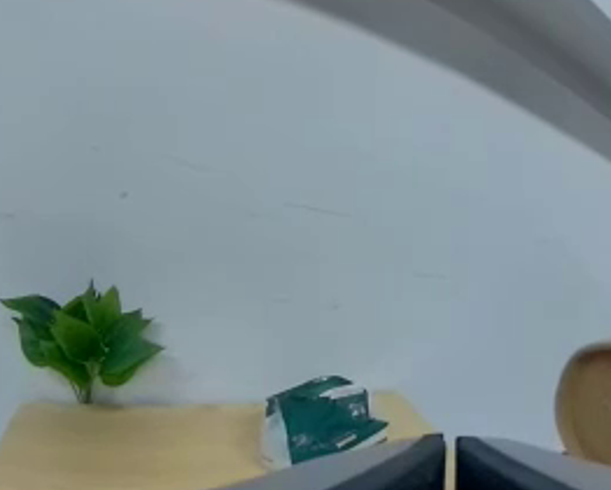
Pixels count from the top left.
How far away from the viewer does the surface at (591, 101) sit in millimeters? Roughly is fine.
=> 603 millimeters
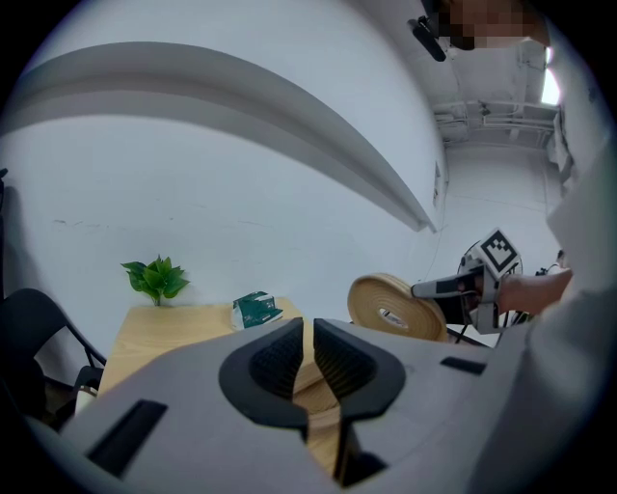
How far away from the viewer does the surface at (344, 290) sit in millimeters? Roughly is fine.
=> 922 millimeters
